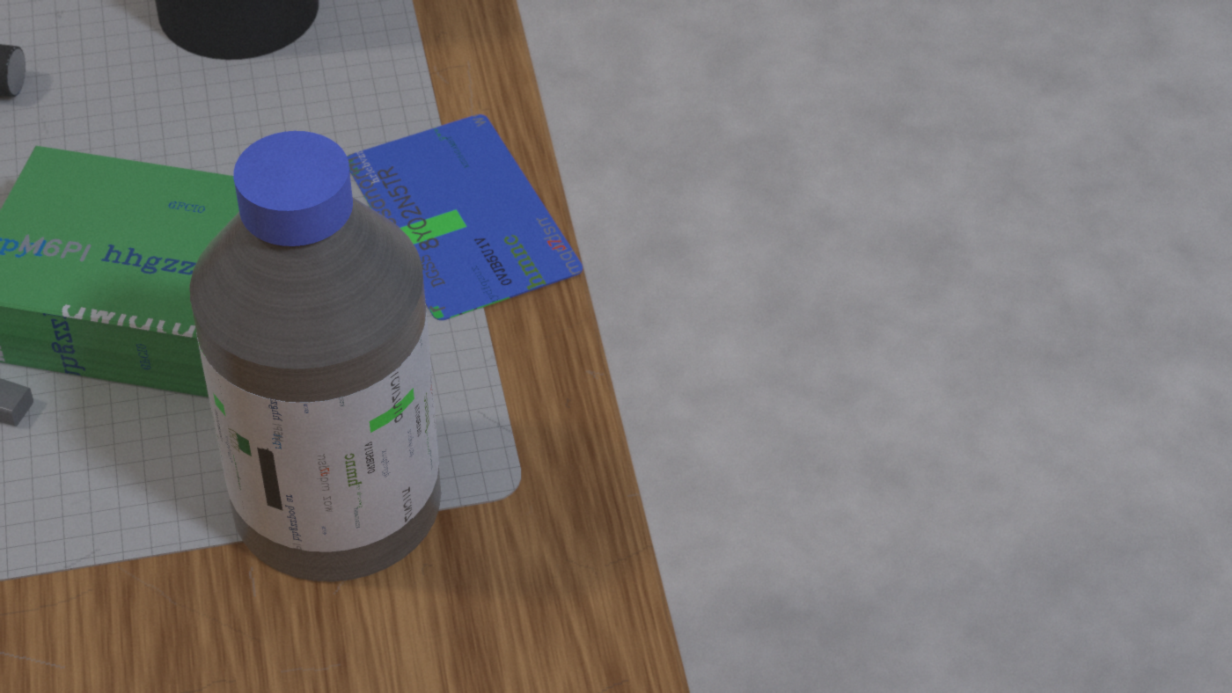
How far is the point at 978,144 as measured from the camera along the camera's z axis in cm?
182.2

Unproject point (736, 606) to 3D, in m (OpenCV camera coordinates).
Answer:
(0.081, 0.175, 1.521)

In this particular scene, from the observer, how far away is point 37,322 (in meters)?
0.71

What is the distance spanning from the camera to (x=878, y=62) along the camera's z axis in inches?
74.28

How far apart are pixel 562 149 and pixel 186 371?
111.9 centimetres

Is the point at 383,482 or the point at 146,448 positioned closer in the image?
the point at 383,482

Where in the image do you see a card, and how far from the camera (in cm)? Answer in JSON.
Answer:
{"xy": [465, 215], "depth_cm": 77.4}

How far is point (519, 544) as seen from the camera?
0.68 m

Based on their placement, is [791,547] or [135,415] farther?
[791,547]

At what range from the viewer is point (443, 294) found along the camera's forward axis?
2.459 ft

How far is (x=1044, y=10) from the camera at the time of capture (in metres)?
1.93

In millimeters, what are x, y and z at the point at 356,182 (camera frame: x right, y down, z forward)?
(-90, -57, 784)

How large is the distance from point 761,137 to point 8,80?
3.540ft

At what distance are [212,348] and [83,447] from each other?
116mm

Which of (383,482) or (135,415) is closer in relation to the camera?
(383,482)

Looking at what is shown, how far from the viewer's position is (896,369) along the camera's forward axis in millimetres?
1662

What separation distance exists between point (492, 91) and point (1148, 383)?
0.95m

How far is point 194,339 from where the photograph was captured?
27.51 inches
